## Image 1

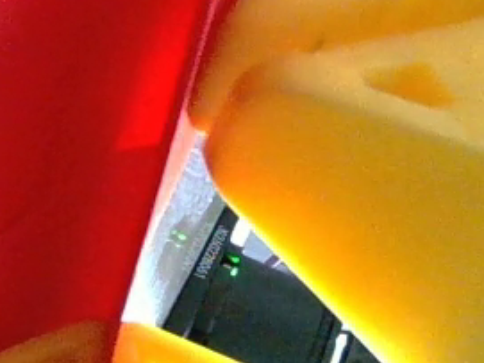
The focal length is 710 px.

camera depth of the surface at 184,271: 32.6cm.
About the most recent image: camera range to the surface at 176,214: 21.9cm.
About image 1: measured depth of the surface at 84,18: 6.0cm.
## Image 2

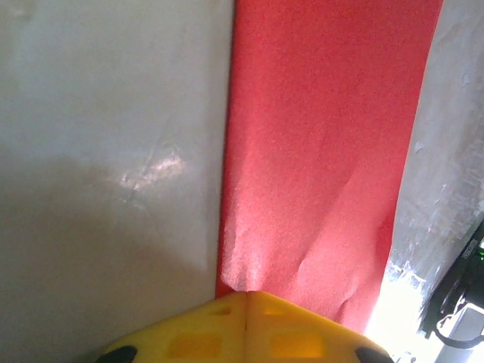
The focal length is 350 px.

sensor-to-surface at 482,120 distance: 23.7cm.
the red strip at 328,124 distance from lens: 9.3cm.
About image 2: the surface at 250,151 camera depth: 7.4cm.
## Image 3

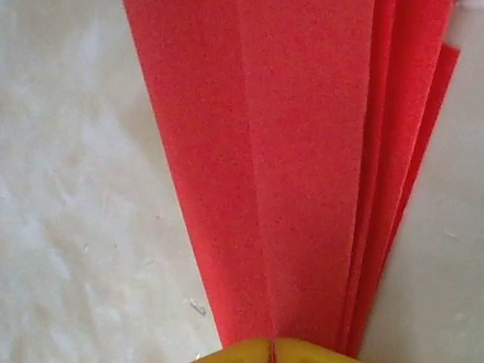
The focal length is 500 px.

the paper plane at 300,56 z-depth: 8.6cm.
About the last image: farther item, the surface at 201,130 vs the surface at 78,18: The surface at 78,18.
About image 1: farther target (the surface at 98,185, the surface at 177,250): The surface at 177,250.
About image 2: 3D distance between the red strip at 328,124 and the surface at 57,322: 7.5cm.
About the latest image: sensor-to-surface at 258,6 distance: 9.2cm.
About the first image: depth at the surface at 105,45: 6.4cm.
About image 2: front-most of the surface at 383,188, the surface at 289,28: The surface at 289,28.
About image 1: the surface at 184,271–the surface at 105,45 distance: 26.8cm.
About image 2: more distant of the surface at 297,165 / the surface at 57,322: The surface at 297,165.
